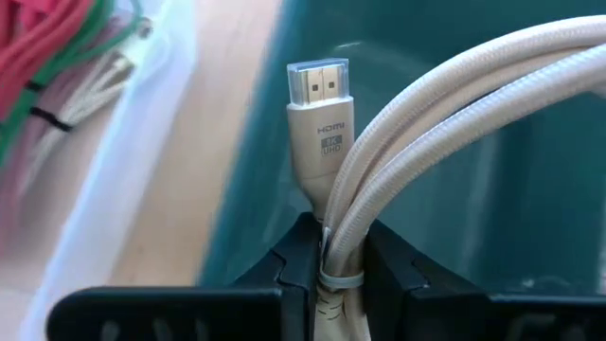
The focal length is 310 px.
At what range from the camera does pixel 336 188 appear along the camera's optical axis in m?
0.090

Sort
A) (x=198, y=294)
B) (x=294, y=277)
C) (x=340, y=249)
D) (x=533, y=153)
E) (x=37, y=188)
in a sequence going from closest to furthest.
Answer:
(x=198, y=294) → (x=294, y=277) → (x=340, y=249) → (x=37, y=188) → (x=533, y=153)

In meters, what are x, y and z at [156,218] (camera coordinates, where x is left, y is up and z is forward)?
(0.085, -0.026, 0.175)

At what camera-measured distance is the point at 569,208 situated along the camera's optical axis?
18.3 centimetres

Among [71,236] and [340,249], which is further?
[71,236]

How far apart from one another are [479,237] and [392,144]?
0.559 feet

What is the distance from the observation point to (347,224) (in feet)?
0.279

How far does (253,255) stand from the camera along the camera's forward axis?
184 millimetres

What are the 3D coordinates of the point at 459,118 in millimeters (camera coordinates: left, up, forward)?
(-37, 13, 73)

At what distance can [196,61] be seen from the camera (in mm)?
187

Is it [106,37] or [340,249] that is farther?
[106,37]

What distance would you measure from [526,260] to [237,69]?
0.719 feet

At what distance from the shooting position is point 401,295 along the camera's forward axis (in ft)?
0.201

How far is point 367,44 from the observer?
20.8 cm

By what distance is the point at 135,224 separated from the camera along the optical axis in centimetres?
17.2

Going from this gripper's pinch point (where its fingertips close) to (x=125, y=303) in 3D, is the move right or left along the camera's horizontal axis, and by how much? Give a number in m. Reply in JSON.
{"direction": "left", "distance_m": 0.031}

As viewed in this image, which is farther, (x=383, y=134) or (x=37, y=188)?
(x=37, y=188)

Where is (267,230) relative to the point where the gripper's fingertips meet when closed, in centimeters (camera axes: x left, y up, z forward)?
(3.3, -1.6, 7.7)

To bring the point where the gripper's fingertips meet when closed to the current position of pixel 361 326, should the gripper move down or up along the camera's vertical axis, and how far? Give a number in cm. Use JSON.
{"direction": "down", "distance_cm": 3.0}

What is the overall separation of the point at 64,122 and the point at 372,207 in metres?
0.170

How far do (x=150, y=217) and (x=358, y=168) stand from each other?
13.9cm

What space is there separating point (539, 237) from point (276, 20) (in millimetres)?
218

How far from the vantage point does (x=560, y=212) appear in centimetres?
18.6

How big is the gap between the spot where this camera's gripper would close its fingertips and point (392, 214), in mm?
104

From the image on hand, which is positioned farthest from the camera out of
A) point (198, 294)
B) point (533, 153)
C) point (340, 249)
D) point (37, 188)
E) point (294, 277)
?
point (533, 153)

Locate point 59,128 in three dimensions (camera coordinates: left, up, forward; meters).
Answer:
(0.129, 0.024, 0.159)

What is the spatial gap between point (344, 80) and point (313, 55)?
11.9 cm
